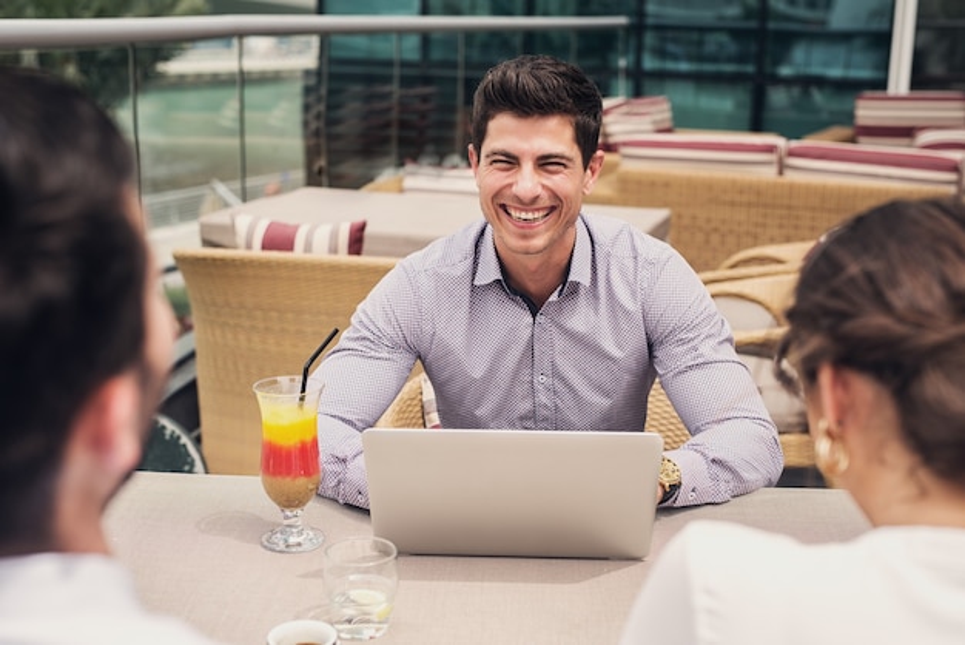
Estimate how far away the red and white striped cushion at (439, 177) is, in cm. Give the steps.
Edge pixels: (402, 179), (475, 182)
True span ≈ 27.3 cm
Apparent span = √((475 - 402)² + (182 - 179)²) = 73 px
Focal length ≈ 1220 px
Depth = focal length × true span / apparent span = 1220 × 27.3 / 73 = 456.2 cm
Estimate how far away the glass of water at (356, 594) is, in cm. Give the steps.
Edge pixels: (360, 536), (360, 640)
True span ≈ 11.8 cm
Apparent span = 640 - 536 = 104 px
Depth = focal length × true span / apparent span = 1220 × 11.8 / 104 = 138.4 cm
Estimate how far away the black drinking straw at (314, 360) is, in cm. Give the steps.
Edge pixels: (337, 327), (298, 400)
True span ≈ 11.1 cm
Apparent span = √((337 - 298)² + (400 - 327)²) = 83 px
Depth = focal length × true span / apparent span = 1220 × 11.1 / 83 = 163.2 cm
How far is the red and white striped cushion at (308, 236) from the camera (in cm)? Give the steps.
Edge pixels: (234, 230), (364, 238)
True span ≈ 33.2 cm
Apparent span = √((364 - 234)² + (238 - 230)²) = 130 px
Depth = focal length × true span / apparent span = 1220 × 33.2 / 130 = 311.6 cm
